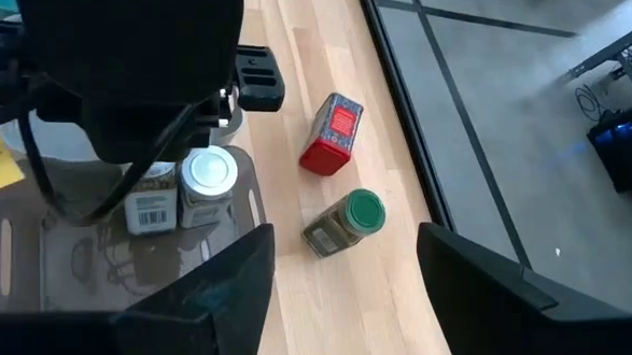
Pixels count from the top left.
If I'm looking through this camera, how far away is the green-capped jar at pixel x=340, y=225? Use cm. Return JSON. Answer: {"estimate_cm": 34.3}
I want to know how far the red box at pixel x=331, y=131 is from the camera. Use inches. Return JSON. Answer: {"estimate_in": 16.1}
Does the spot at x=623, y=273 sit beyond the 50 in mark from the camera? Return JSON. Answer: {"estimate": true}
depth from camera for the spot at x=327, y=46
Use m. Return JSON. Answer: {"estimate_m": 0.555}
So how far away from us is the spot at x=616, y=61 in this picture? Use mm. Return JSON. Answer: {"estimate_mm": 2709}
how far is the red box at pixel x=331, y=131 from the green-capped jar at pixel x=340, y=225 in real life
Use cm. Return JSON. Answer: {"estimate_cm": 11.9}
